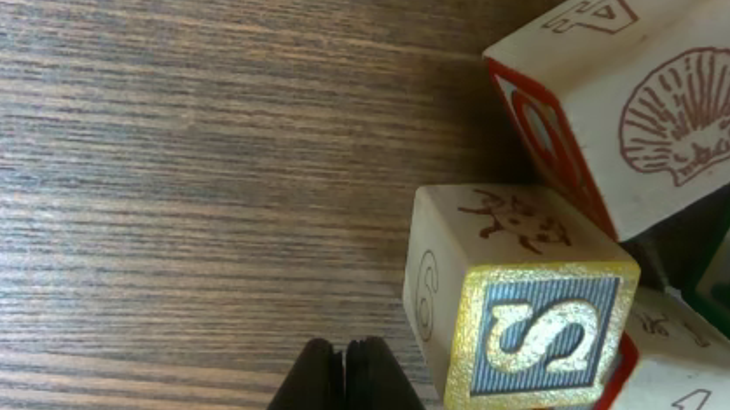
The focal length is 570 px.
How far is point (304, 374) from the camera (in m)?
0.078
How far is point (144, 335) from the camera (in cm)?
11.7
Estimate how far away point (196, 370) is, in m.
0.123
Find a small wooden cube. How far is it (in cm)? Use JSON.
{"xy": [517, 278], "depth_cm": 8.7}
